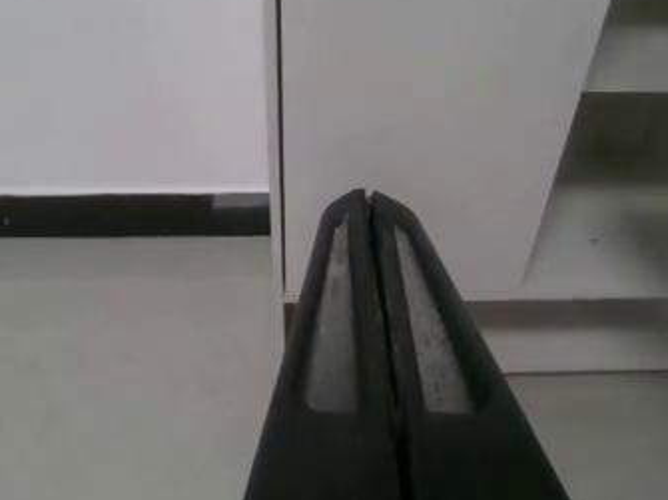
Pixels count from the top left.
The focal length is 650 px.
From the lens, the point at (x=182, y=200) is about 94.5 cm away.
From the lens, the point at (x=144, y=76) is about 83.3 cm away.
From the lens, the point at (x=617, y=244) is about 81.9 cm away.
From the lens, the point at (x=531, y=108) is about 58.5 cm away.
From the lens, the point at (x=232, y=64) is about 83.1 cm away.
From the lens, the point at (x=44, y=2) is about 76.7 cm away.
